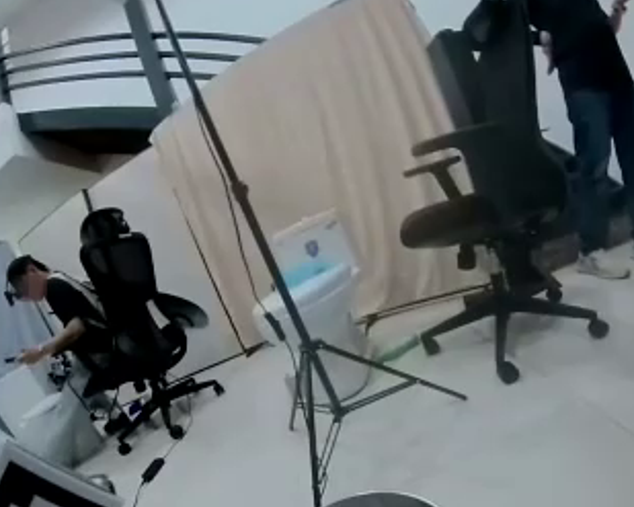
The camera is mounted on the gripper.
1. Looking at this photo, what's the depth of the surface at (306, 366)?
Approximately 0.7 m.
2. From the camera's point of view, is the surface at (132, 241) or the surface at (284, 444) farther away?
The surface at (132, 241).
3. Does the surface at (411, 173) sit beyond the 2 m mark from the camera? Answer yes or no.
No.
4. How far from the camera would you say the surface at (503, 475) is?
Approximately 0.5 m.
